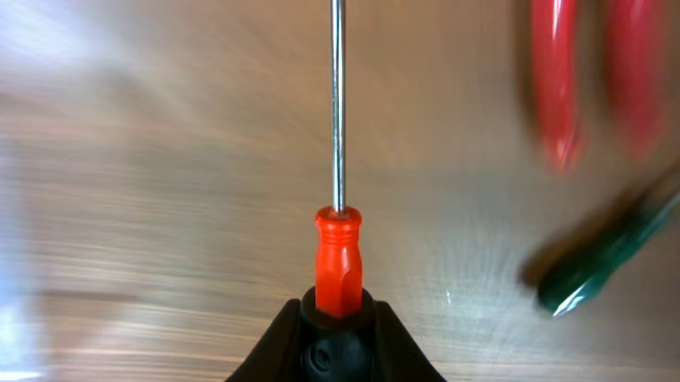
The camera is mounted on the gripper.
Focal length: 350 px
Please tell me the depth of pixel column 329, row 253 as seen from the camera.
8.1 cm
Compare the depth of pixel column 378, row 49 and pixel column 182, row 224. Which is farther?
pixel column 182, row 224
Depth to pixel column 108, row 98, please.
14.6 cm
